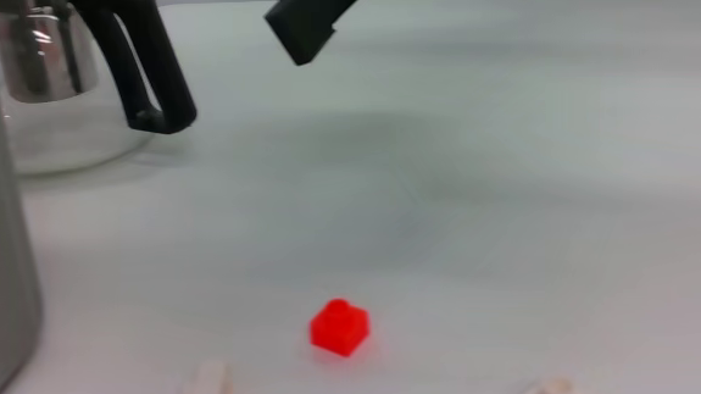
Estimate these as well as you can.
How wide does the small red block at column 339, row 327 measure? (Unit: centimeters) It measures about 2.0 cm.
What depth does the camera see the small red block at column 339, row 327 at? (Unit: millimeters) Depth: 261 mm.
